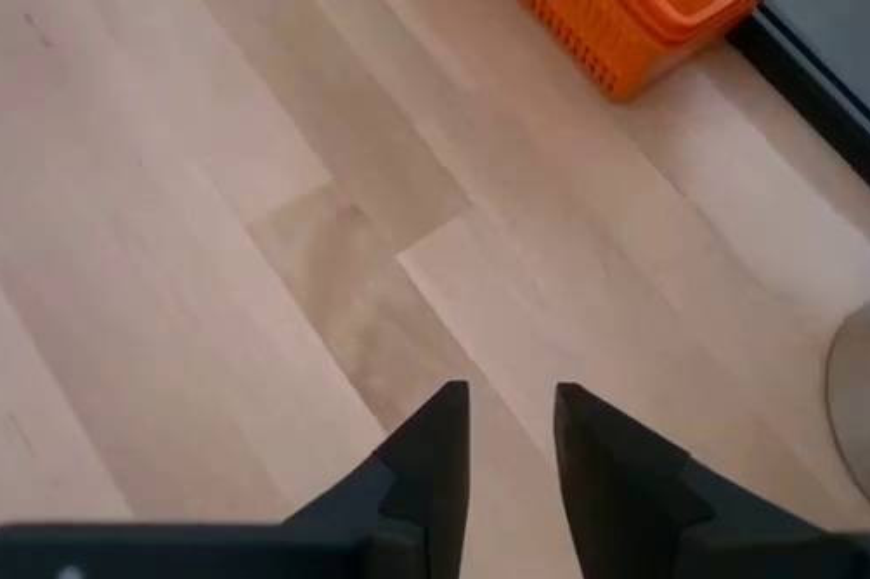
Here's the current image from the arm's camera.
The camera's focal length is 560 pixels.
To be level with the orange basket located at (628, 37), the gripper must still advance 20.0 centimetres.
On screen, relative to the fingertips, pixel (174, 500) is lower.
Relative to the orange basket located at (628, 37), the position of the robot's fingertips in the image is lower.
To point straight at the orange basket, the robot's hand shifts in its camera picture up.
